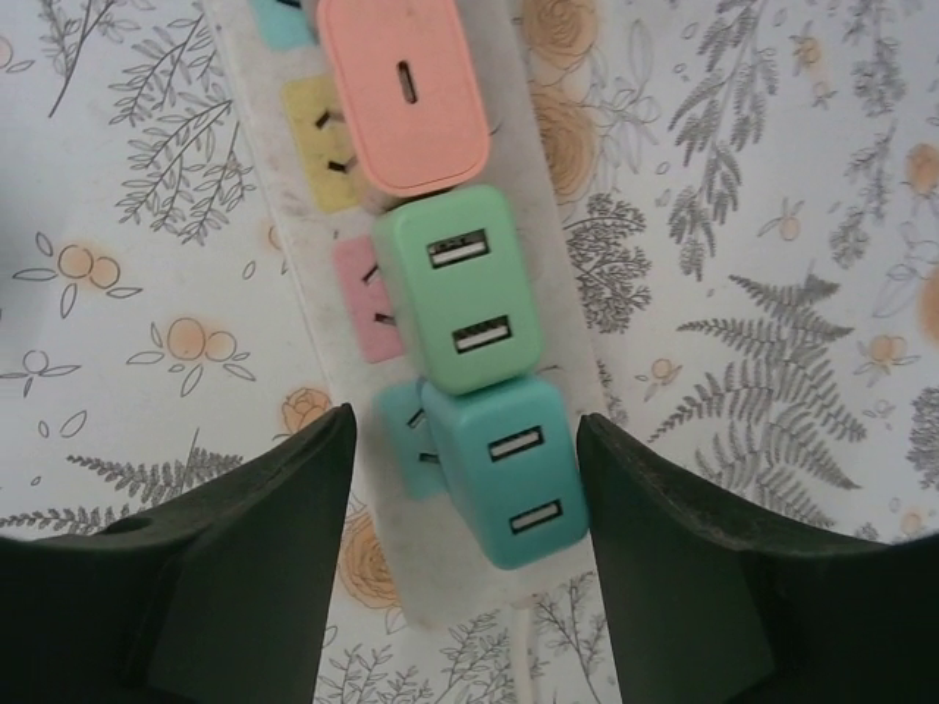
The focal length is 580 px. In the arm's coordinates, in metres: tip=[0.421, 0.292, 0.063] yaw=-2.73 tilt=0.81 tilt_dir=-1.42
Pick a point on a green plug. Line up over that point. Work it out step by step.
Green plug: at (462, 286)
Spot straight below the gripper: (465, 423)
Error right in the image ≈ -0.008 m
Error up in the image ≈ 0.035 m
Image right, in the arm's axes = (cos(yaw), sin(yaw)) = (cos(-2.73), sin(-2.73)) = (-0.916, -0.400)
Image up, in the arm's axes = (-sin(yaw), cos(yaw)) = (0.400, -0.916)
Move = error right · image right + error up · image up = -0.008 · (-0.916, -0.400) + 0.035 · (0.400, -0.916) = (0.021, -0.029) m
Goal = tip + move = (0.421, 0.292) + (0.021, -0.029) = (0.442, 0.263) m
Length of the move = √(0.021² + (-0.029)²) = 0.036 m
Lined up to begin with (within 0.02 m)? 0.036 ≥ 0.02, so no
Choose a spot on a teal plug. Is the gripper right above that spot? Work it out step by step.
Teal plug: at (505, 470)
Spot straight below the gripper: (465, 423)
Error right in the image ≈ 0.002 m
Error up in the image ≈ -0.003 m
Image right, in the arm's axes = (cos(yaw), sin(yaw)) = (cos(-2.73), sin(-2.73)) = (-0.916, -0.400)
Image up, in the arm's axes = (-sin(yaw), cos(yaw)) = (0.400, -0.916)
Move = error right · image right + error up · image up = 0.002 · (-0.916, -0.400) + (-0.003) · (0.400, -0.916) = (-0.003, 0.002) m
Goal = tip + move = (0.421, 0.292) + (-0.003, 0.002) = (0.418, 0.294) m
Length of the move = √((-0.003)² + 0.002²) = 0.004 m
Lined up (within 0.02 m)? 0.004 < 0.02, so yes
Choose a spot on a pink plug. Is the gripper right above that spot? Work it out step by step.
Pink plug: at (404, 94)
Spot straight below the gripper: (465, 423)
Error right in the image ≈ -0.019 m
Error up in the image ≈ 0.073 m
Image right, in the arm's axes = (cos(yaw), sin(yaw)) = (cos(-2.73), sin(-2.73)) = (-0.916, -0.400)
Image up, in the arm's axes = (-sin(yaw), cos(yaw)) = (0.400, -0.916)
Move = error right · image right + error up · image up = -0.019 · (-0.916, -0.400) + 0.073 · (0.400, -0.916) = (0.047, -0.059) m
Goal = tip + move = (0.421, 0.292) + (0.047, -0.059) = (0.468, 0.233) m
Length of the move = √(0.047² + (-0.059)²) = 0.075 m
Lined up (within 0.02 m)? 0.075 ≥ 0.02, so no
